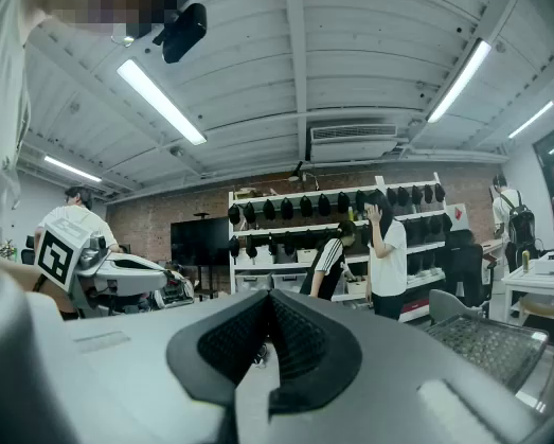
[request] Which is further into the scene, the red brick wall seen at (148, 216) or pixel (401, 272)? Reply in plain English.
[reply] The farther one is the red brick wall seen at (148, 216).
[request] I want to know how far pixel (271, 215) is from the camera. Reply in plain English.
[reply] Around 1.89 metres.
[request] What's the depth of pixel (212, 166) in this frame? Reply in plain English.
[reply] Close to 2.97 metres.
